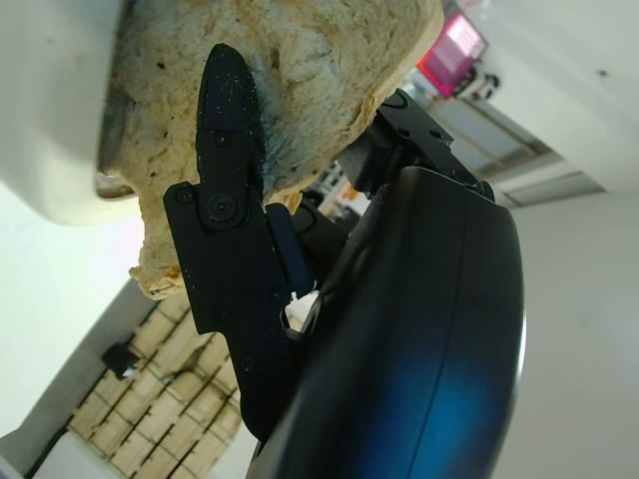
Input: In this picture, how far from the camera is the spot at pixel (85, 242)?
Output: About 40.5 centimetres.
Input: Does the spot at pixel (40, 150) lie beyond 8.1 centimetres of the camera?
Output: yes
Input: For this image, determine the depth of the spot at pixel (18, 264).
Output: The depth is 33.0 centimetres.
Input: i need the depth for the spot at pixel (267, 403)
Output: The camera is 7.1 centimetres from the spot at pixel (267, 403).
